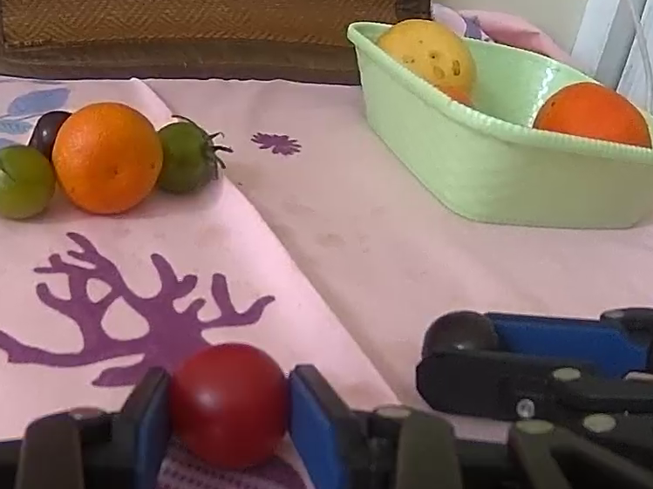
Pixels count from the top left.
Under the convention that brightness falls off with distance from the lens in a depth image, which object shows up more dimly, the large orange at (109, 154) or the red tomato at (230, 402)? the large orange
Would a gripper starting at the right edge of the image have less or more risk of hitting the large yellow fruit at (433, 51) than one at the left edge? more
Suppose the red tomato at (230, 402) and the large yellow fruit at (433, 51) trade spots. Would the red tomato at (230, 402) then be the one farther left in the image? no
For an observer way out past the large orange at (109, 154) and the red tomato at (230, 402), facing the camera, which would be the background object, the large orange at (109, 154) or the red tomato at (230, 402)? the red tomato
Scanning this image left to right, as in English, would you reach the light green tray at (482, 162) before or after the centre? after
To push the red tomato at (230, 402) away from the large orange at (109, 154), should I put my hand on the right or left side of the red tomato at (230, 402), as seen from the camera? left
